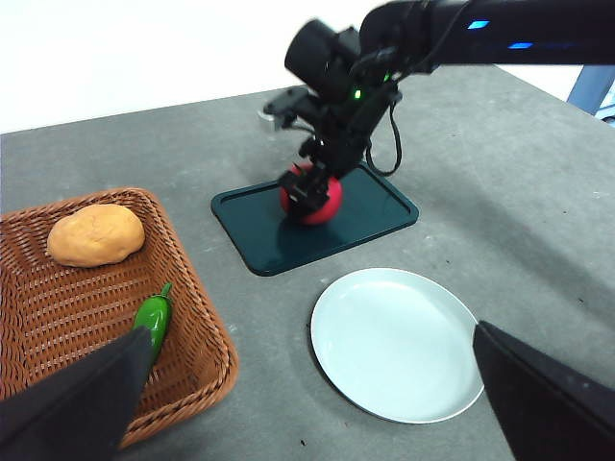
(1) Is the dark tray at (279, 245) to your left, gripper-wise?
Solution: yep
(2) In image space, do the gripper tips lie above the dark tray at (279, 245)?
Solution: nope
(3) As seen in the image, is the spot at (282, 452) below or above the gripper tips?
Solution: below
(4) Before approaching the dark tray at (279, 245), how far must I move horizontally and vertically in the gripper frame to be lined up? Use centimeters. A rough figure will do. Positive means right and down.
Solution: -5, 14
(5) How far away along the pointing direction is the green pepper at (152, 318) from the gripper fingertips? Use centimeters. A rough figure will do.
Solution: 25
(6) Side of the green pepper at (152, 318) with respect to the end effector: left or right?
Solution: left
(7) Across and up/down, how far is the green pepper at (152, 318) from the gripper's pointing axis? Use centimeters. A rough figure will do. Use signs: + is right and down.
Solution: -15, 15
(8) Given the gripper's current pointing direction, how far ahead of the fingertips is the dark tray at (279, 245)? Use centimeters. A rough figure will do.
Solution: 41
